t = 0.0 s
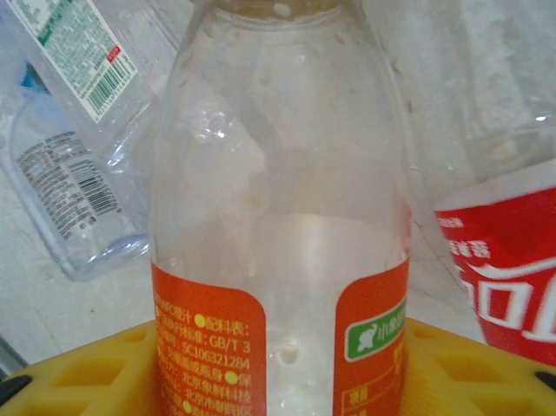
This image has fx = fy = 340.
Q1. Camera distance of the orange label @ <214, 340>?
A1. Approximately 0.055 meters.

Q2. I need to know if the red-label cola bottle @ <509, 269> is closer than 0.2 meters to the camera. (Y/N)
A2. Y

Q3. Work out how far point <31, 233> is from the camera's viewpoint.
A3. Looks like 0.226 meters.

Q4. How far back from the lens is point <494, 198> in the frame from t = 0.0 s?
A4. About 0.086 meters.

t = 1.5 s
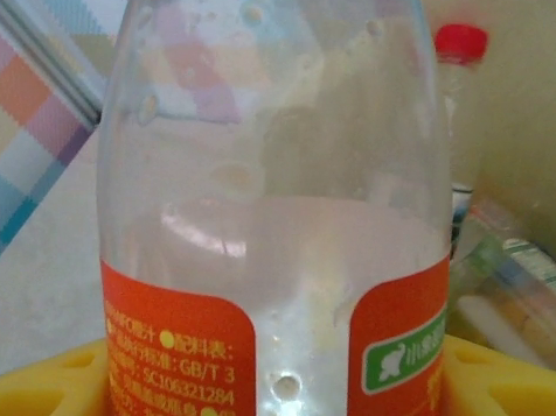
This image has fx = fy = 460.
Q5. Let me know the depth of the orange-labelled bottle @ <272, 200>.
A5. 0.059 meters or so.

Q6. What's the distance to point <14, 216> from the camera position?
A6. I'd say 0.793 meters.

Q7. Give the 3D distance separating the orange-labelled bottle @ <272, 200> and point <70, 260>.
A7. Approximately 0.685 meters.

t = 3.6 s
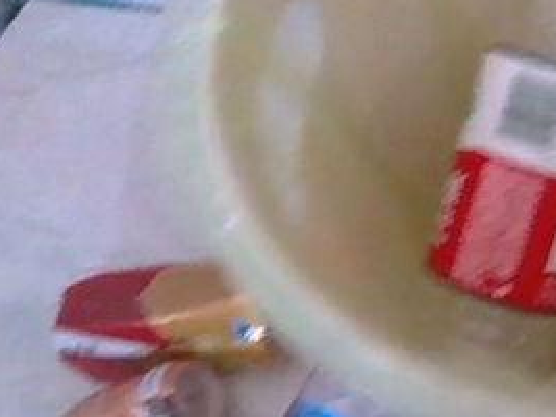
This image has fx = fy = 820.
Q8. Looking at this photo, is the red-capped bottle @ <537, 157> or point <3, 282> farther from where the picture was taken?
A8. Point <3, 282> is the farther one.

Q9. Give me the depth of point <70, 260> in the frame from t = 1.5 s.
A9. Depth: 0.668 meters.

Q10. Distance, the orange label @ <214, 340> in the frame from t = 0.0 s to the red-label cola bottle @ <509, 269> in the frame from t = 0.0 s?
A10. Somewhere around 0.077 meters.

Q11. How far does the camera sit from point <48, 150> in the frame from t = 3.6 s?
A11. Point <48, 150> in the frame from t = 3.6 s sits about 0.737 meters away.

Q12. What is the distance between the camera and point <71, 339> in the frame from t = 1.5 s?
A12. Roughly 0.591 meters from the viewpoint.

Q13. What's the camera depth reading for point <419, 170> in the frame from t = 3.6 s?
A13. 0.350 meters or so.

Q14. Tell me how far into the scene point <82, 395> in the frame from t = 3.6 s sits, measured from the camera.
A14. Somewhere near 0.580 meters.

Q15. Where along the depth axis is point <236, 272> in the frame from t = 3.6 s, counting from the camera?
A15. I'd say 0.200 meters.

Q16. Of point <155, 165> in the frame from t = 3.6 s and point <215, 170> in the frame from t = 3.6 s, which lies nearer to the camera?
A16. The closer one is point <215, 170> in the frame from t = 3.6 s.

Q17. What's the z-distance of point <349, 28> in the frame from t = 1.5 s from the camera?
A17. Point <349, 28> in the frame from t = 1.5 s sits about 0.066 meters away.

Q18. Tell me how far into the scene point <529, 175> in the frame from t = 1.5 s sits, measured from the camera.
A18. That's 0.371 meters.

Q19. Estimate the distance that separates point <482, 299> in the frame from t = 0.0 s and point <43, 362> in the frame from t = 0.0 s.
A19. About 0.111 meters, straight-line.

